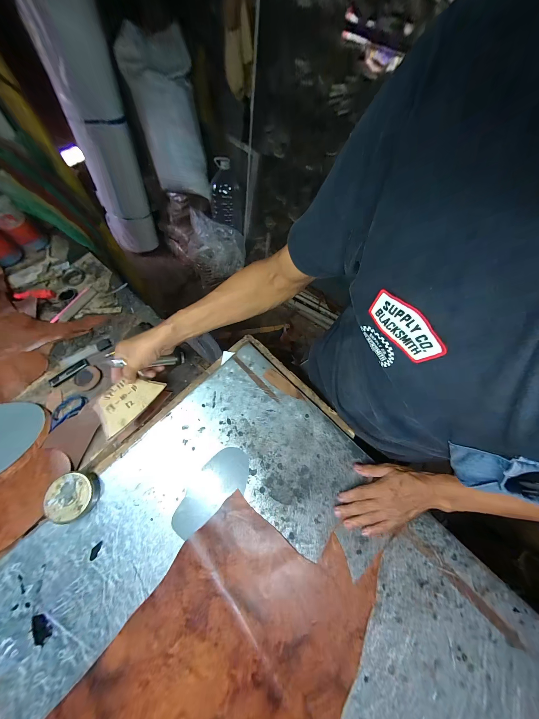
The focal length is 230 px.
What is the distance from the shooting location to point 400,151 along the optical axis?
0.159 m

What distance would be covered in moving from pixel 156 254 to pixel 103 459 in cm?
180.2

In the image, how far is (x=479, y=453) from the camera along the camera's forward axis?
0.247m

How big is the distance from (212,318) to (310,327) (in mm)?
1292

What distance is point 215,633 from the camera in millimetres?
345

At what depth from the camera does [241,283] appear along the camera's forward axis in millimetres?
384

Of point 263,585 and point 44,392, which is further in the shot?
point 44,392

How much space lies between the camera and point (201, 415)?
46.3 cm

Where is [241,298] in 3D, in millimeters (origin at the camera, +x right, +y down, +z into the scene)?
(-47, -103, 386)

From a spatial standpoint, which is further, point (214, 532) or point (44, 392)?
point (44, 392)

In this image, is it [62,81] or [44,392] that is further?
[62,81]

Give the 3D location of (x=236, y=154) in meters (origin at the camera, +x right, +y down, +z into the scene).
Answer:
(-0.190, -1.175, 1.311)

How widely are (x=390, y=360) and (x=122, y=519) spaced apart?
50.5 cm

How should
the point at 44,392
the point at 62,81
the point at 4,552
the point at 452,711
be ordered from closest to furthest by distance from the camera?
1. the point at 452,711
2. the point at 4,552
3. the point at 44,392
4. the point at 62,81

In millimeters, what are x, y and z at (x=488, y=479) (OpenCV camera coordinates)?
(237, 130, 246)

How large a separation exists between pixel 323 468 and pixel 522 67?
48.0 centimetres

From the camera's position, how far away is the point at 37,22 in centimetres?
92.3

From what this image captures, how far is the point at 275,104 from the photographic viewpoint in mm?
960

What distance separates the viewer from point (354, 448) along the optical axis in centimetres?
44.5

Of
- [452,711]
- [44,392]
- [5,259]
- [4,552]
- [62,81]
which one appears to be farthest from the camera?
[62,81]

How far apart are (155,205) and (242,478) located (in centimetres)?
185.7

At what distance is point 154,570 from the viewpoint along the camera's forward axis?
1.222ft

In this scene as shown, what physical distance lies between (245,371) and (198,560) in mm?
335
